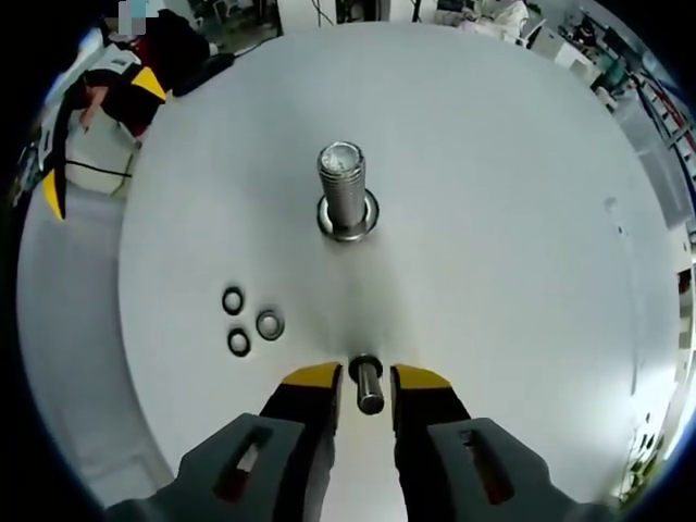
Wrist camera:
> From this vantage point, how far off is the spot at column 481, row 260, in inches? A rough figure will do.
The depth is 6 inches.
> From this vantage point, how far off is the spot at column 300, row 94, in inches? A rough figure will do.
The depth is 7 inches.
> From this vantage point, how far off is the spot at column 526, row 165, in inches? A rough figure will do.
The depth is 6 inches.
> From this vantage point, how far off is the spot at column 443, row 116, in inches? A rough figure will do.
The depth is 7 inches.
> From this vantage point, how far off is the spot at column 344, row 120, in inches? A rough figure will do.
The depth is 7 inches.
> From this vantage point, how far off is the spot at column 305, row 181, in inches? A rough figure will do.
The depth is 6 inches.
